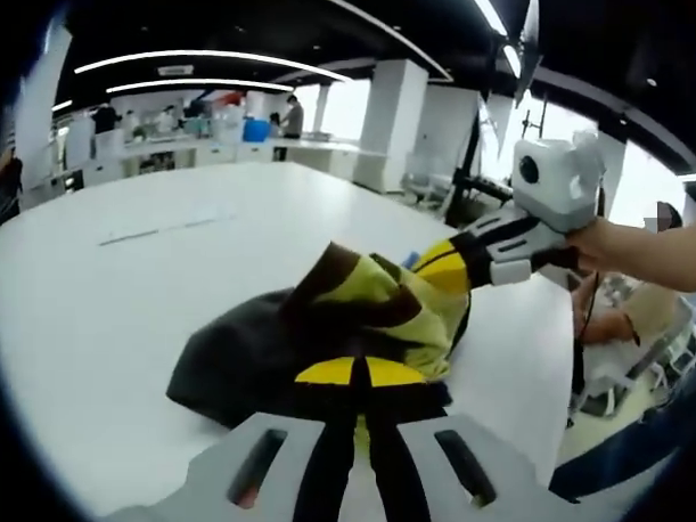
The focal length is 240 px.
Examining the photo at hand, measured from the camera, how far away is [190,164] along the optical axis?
1.86 metres

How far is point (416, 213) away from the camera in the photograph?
62.9 cm

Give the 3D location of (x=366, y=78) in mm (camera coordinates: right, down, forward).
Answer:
(330, -3752, 3928)

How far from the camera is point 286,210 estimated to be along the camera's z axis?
480mm

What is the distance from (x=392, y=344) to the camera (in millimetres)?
138

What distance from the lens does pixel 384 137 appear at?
349.7 centimetres

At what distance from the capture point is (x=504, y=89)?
2.70 metres

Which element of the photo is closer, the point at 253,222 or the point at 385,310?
the point at 385,310

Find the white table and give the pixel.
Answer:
(122,317)

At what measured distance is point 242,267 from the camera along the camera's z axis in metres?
0.28

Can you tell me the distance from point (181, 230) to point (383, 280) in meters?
0.36

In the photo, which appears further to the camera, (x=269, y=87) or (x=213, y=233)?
(x=269, y=87)

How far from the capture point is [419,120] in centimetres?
357.1

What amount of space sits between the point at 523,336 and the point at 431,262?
0.637 ft

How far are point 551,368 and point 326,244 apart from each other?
363 mm

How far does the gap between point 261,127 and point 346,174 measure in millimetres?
1341

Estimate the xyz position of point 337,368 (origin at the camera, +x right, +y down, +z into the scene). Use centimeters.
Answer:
(-0.5, 4.8, 10.1)

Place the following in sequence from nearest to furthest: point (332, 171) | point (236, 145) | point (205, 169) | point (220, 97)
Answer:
point (205, 169) → point (236, 145) → point (332, 171) → point (220, 97)
